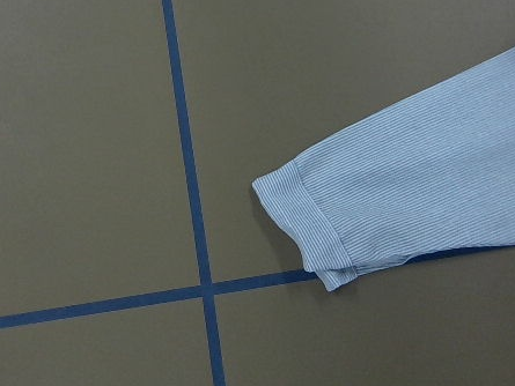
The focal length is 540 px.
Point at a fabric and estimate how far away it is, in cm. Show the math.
Location: (478, 160)
Opposite edges: (419, 92), (492, 246)
Size in the image = √((492 − 419)² + (246 − 92)²) = 170 px
True size ≈ 14.7 cm
Depth = focal length × true size ÷ size in the image = 540 × 14.7 ÷ 170 = 46.7 cm
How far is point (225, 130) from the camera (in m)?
0.508
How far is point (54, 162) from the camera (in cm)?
51.4
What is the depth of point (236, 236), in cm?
48.1
